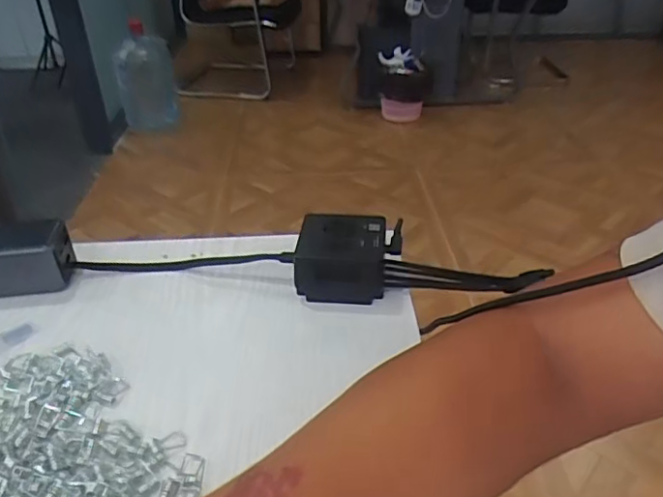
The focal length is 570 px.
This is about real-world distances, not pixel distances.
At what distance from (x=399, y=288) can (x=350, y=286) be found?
50mm

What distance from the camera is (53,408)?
0.403 metres

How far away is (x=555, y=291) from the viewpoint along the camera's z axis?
0.307 metres

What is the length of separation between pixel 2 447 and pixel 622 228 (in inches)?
85.04

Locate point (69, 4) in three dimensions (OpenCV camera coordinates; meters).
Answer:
(-0.844, -0.786, 1.860)

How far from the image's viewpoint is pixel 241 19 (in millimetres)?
2593

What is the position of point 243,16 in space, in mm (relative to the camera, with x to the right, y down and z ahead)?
(-395, -1040, 2586)

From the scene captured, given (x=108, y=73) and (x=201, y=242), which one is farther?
(x=108, y=73)

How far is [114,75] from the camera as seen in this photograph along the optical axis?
2.160 meters

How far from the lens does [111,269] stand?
547 mm

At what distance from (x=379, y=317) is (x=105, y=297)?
0.245 meters

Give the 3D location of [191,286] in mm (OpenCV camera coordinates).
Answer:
(-131, 36, 533)

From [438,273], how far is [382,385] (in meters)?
0.238

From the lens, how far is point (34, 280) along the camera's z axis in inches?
20.11

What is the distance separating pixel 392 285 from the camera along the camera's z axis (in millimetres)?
521

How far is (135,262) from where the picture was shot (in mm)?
556

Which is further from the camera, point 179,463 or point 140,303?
point 140,303

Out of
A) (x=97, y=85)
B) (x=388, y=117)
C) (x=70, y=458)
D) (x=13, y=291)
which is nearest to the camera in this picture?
(x=70, y=458)

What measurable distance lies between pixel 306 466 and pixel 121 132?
2.284 meters

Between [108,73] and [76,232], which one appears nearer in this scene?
[76,232]

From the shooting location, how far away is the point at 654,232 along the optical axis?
1.010 ft

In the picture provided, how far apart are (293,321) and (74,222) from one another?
157.9 centimetres

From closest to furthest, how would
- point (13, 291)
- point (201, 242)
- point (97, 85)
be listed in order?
1. point (13, 291)
2. point (201, 242)
3. point (97, 85)
